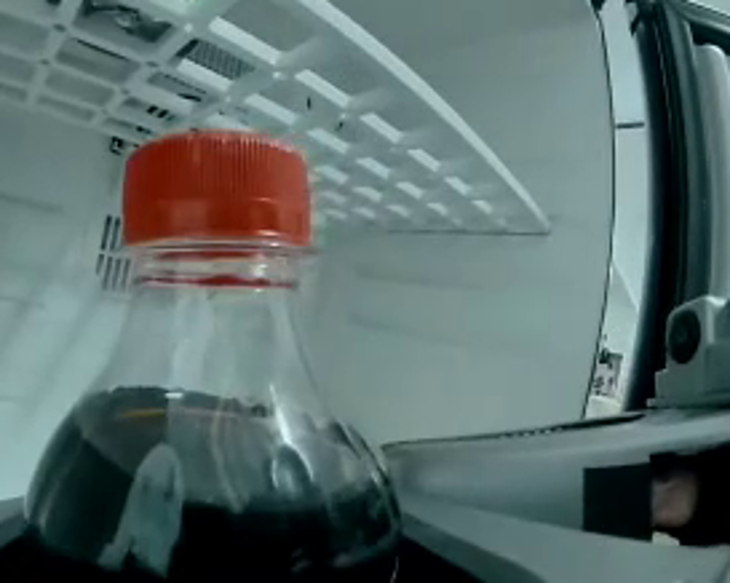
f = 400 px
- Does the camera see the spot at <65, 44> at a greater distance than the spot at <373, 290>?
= no
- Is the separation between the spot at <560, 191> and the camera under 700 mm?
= yes
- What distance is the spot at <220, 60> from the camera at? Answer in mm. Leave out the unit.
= 257
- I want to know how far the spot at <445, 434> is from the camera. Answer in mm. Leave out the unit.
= 295
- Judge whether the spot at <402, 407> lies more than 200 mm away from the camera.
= yes
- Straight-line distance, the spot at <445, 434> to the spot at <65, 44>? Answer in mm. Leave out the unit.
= 316
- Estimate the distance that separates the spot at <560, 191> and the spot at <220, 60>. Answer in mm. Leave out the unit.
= 251
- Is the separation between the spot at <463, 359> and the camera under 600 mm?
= yes
